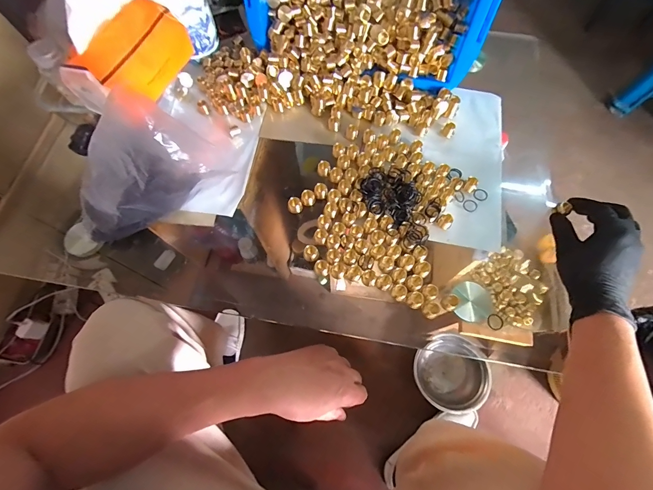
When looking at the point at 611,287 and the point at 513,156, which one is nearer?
the point at 611,287

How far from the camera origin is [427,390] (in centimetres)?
77.9

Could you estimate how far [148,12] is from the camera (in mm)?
397

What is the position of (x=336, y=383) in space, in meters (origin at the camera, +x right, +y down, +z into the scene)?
(0.011, 0.160, 0.354)

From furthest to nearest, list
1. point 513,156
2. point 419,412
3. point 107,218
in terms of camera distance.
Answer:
point 513,156 → point 419,412 → point 107,218

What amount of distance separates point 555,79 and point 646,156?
459mm

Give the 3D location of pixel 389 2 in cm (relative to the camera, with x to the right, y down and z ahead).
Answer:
(9.6, -37.0, 46.8)

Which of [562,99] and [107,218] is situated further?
[562,99]

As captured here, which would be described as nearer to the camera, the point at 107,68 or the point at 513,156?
the point at 107,68

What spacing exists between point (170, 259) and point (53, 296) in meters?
0.301

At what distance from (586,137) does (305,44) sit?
4.009ft

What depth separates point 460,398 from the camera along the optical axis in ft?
2.534

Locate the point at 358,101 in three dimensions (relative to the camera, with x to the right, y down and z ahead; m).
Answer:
(0.052, -0.234, 0.502)

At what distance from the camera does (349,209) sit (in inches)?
17.15

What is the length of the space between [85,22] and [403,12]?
1.377 feet

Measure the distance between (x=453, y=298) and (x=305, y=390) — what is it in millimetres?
212

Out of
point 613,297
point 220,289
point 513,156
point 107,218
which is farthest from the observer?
point 513,156

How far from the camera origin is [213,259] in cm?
86.3

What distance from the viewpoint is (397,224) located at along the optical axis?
427 mm

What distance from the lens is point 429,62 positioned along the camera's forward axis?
0.487 m

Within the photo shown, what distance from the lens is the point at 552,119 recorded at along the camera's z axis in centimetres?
122.9

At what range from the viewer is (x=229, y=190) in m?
0.472

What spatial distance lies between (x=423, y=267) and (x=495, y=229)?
0.123m
